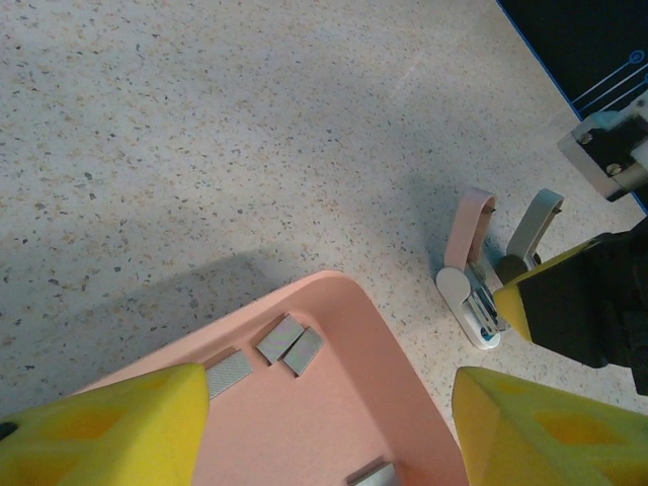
Is the separation between the stapler at pixel <472, 289> and the camera under 0.5 m? -> Yes
depth of the staples at pixel <280, 337>
Report lengths in m. -> 0.205
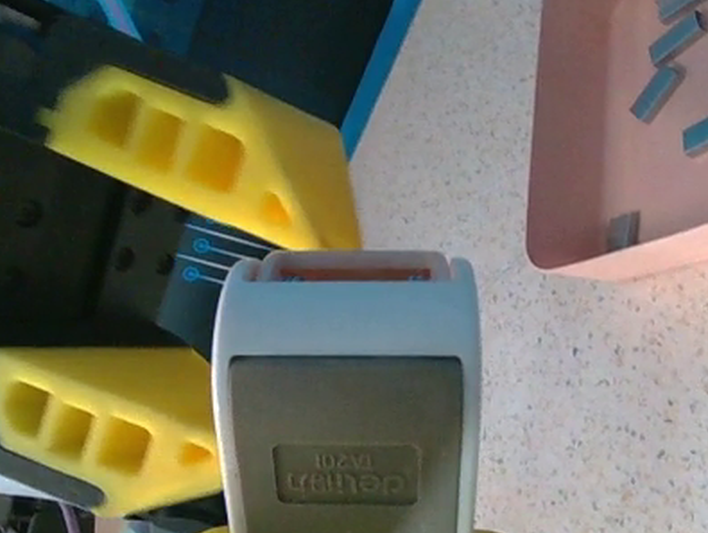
Is the separation between the spot at <108, 96> and the camera under 0.2 m? -> Yes
depth of the spot at <72, 209>
Report lengths in m. -> 0.173
